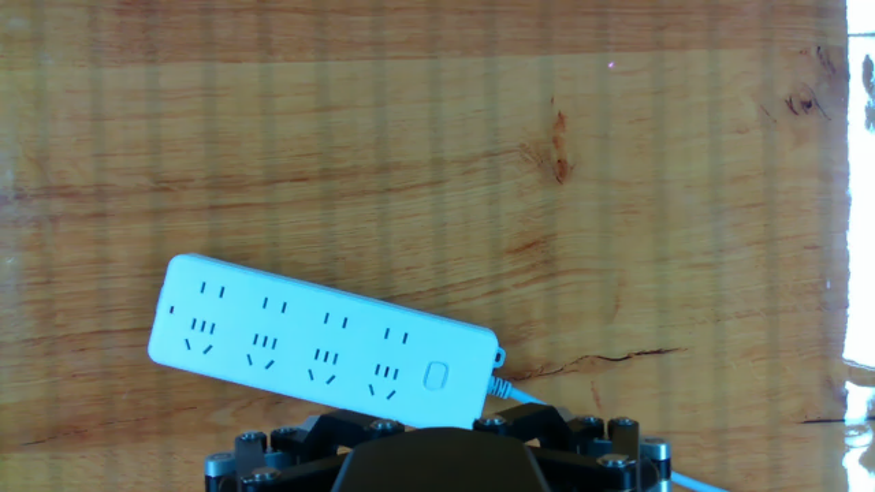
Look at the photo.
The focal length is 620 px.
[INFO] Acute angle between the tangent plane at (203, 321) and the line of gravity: 90 deg
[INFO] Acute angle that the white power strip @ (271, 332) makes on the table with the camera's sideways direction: 14 deg
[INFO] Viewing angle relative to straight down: 1 deg
